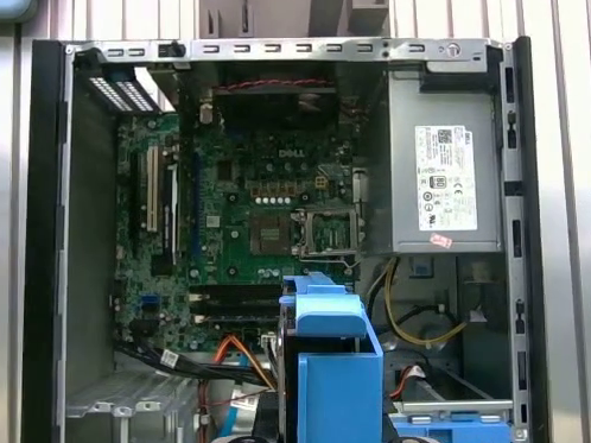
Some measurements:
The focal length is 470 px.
Is distance camera to the drive cage at (x=447, y=399) smaller than 700 millimetres? Answer: yes
At what distance from the camera does the point at (x=589, y=337) appear? Report lengths in millimetres. Answer: Roughly 496 millimetres.
Camera-to-disk at (x=331, y=394) range? Report lengths in millimetres. Answer: Estimated at 112 millimetres.
Estimate the distance between the camera and the point at (x=172, y=25). Report lengths in millimetres. Answer: 523 millimetres.
Measure how much further back the point at (x=351, y=280) is relative to the point at (x=31, y=417). Report lengths in millimetres. Answer: Something like 169 millimetres.
Please compare the point at (x=277, y=411) and the point at (x=63, y=229) and say which is nearer to the camera. Answer: I'd say the point at (x=277, y=411).
